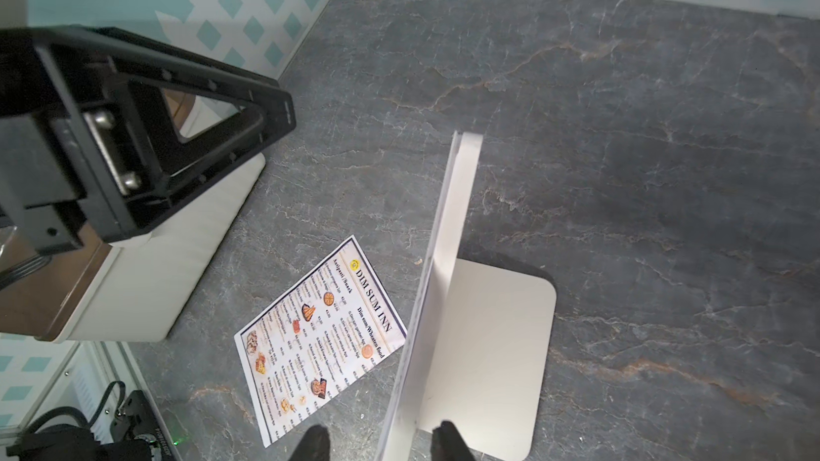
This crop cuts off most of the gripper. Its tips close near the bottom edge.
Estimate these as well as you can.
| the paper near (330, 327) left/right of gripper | left |
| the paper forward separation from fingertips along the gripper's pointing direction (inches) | 9.9 |
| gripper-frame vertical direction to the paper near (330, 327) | down |
